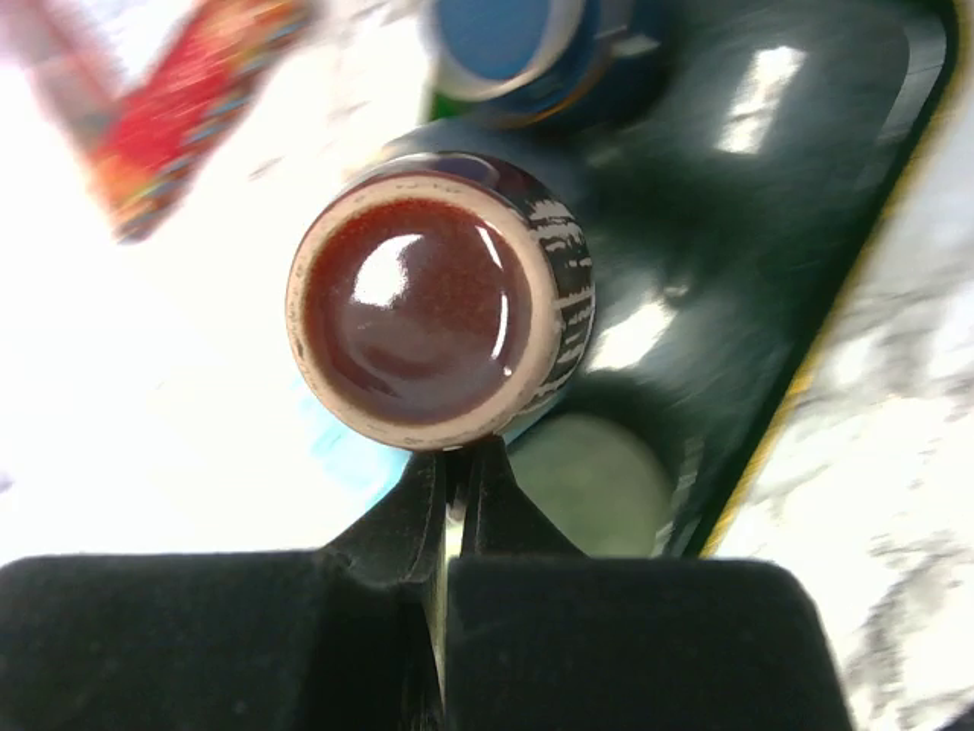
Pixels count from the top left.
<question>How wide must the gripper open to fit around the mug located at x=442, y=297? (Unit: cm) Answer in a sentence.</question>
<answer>I'd put it at 5.7 cm.</answer>
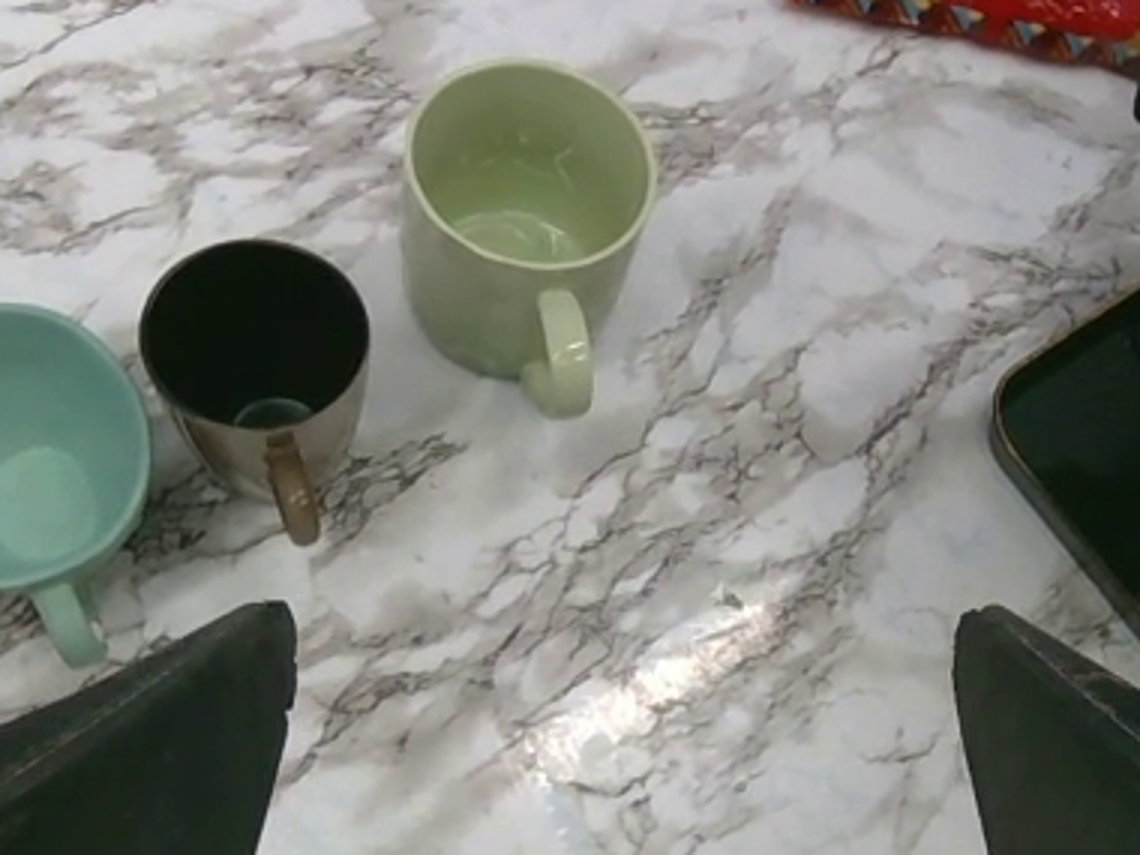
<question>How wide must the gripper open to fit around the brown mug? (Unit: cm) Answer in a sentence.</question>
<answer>I'd put it at 6.7 cm.</answer>
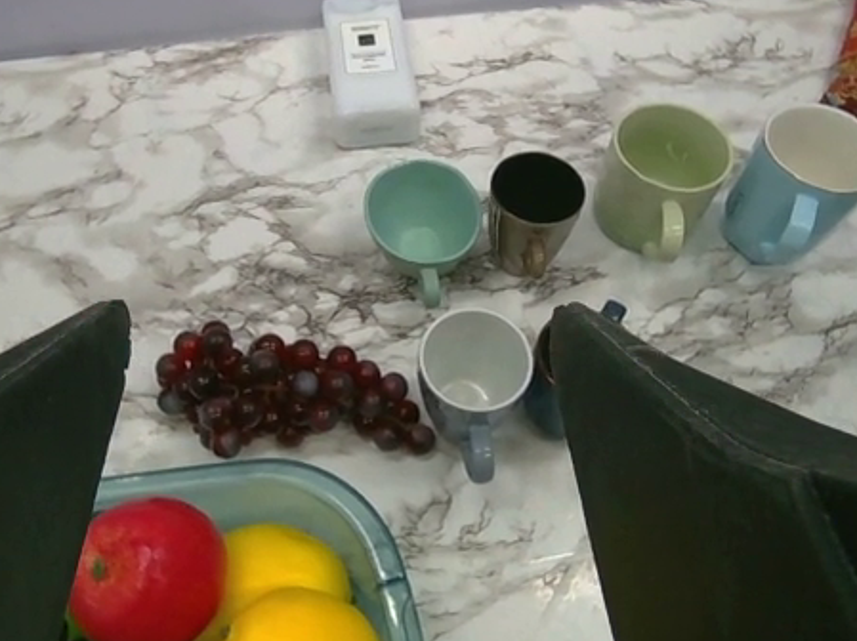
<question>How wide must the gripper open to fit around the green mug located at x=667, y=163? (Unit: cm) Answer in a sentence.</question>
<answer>I'd put it at 8.0 cm.</answer>
